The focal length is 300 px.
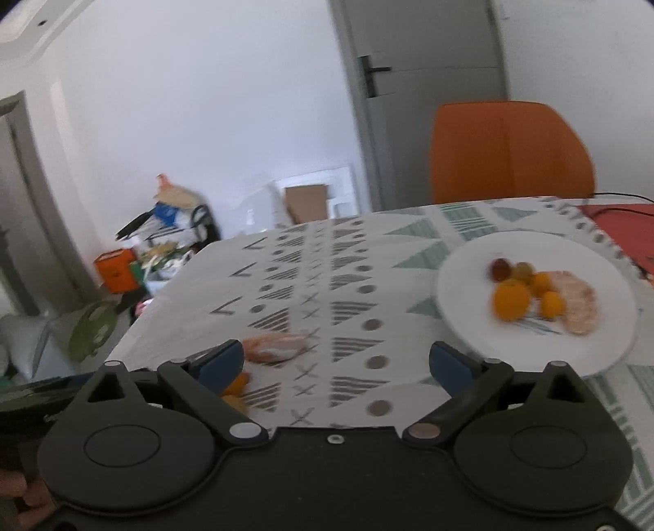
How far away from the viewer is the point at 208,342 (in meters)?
0.319

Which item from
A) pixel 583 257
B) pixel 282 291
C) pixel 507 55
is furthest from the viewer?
pixel 507 55

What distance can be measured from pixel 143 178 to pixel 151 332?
1927 mm

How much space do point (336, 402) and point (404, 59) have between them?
1649 millimetres

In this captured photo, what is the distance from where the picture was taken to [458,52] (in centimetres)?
122.8

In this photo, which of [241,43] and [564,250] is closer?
[564,250]

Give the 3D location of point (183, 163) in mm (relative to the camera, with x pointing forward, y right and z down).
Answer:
(1701, -982, -690)

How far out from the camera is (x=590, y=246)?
0.999ft

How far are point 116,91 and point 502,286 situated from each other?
2.380 m

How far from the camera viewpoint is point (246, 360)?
29.0 cm

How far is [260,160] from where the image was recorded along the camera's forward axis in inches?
65.93

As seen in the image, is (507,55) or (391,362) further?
(507,55)

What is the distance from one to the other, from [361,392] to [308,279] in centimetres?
18.1

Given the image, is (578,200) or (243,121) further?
(243,121)

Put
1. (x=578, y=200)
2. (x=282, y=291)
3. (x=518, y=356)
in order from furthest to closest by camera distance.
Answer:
1. (x=578, y=200)
2. (x=282, y=291)
3. (x=518, y=356)

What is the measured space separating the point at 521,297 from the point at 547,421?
22.0 cm

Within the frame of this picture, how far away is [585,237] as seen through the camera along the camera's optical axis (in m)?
0.321

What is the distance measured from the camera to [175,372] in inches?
3.04

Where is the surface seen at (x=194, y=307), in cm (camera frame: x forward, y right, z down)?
(39.0, -19.6, 5.1)

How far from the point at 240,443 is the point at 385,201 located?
5.799ft

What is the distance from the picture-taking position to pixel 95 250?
2.074 metres

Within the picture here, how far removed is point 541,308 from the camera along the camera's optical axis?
0.786ft

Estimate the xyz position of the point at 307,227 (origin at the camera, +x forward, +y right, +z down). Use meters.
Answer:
(0.528, -0.050, -0.075)
